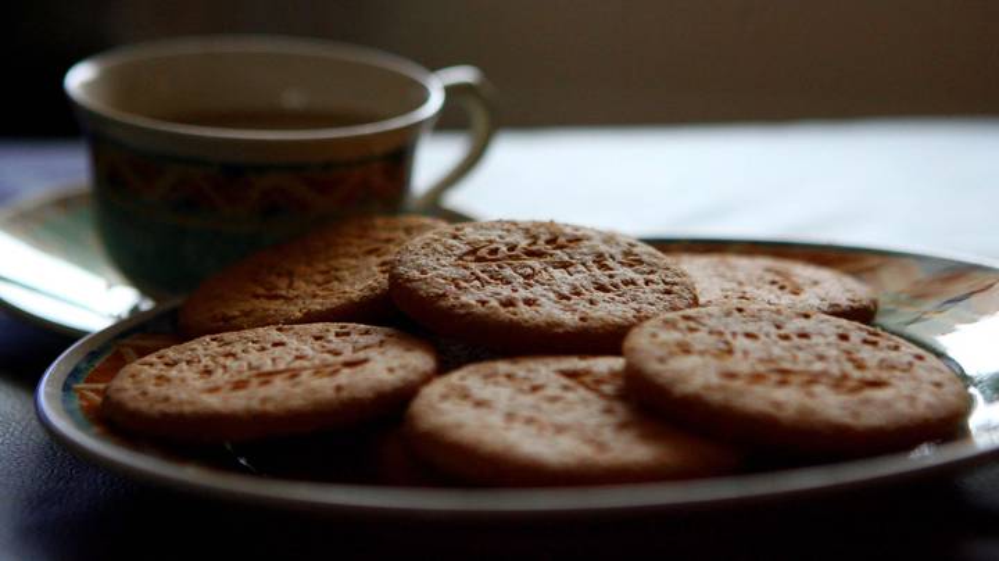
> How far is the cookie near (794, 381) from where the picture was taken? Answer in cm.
Maybe 30.8 centimeters.
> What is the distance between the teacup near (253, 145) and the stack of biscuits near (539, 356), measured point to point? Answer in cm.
10.2 centimeters
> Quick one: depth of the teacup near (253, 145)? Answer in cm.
Estimated at 39.0 centimeters.
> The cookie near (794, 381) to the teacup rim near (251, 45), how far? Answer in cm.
approx 22.3 centimeters
